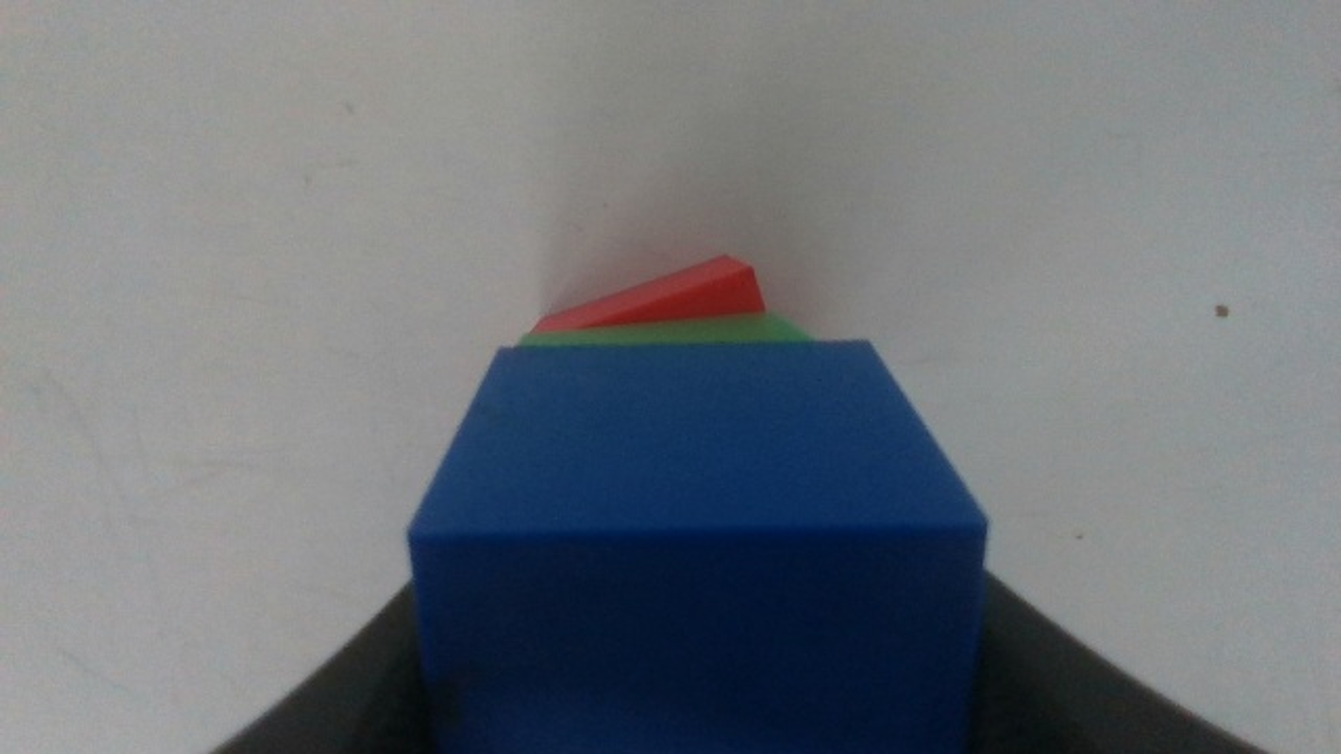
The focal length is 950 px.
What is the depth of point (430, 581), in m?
0.098
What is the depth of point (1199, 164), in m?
0.247
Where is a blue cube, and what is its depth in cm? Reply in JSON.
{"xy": [700, 524], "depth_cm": 10.1}
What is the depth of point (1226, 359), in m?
0.255
